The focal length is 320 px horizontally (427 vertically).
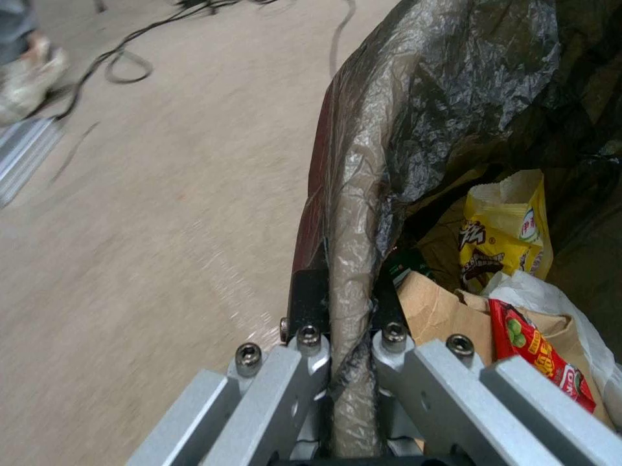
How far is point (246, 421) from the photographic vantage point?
0.074 meters

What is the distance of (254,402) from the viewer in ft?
0.256

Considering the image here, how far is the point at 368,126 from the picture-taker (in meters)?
0.114

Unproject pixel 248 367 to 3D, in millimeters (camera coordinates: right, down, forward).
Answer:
(-19, 30, 96)

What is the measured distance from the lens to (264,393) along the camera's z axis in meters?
0.080

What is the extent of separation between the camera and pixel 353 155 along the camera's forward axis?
11.3 cm

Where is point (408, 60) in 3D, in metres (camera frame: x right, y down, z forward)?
(0.038, -0.050, 0.120)

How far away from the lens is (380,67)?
118 mm

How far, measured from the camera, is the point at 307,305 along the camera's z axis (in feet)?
0.384

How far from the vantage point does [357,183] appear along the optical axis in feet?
0.369

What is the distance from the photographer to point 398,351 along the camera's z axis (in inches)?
3.85
